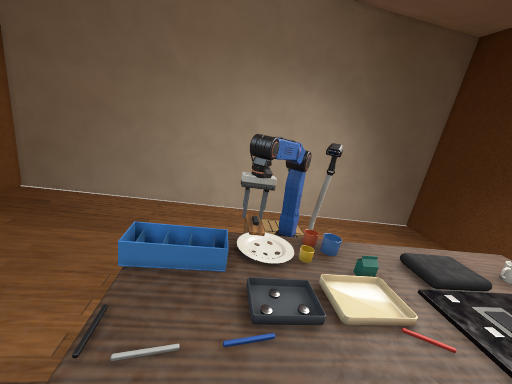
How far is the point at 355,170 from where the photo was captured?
369.9 cm

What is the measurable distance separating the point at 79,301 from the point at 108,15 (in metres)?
3.034

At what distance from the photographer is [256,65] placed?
3033 millimetres

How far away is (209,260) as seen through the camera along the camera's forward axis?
81.5 cm

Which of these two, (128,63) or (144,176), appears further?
(144,176)

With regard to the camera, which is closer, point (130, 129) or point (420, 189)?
point (130, 129)

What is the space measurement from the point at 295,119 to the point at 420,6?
197.4cm

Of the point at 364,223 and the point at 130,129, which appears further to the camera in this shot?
the point at 364,223

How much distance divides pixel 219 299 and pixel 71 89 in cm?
342.2

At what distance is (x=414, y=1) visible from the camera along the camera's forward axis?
2.765m

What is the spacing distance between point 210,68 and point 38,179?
2.742 meters

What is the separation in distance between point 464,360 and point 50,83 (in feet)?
13.605

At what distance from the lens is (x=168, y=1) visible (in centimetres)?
269.7

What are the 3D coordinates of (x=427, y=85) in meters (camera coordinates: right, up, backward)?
(2.551, 1.584, -3.429)

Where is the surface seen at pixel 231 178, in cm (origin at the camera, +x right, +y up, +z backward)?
(-36.8, 20.3, -346.1)

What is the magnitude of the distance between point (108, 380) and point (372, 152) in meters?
3.961

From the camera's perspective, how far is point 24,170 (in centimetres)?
304.4

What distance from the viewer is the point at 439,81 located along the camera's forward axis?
3435 millimetres

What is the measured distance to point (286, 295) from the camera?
770mm

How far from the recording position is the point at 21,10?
2545 mm

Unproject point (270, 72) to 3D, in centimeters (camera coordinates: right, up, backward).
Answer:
(19.4, 159.8, -308.2)

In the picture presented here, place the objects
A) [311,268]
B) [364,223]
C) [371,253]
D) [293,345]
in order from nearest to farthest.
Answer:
[293,345] < [311,268] < [371,253] < [364,223]

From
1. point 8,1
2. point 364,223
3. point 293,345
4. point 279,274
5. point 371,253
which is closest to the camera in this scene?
point 293,345
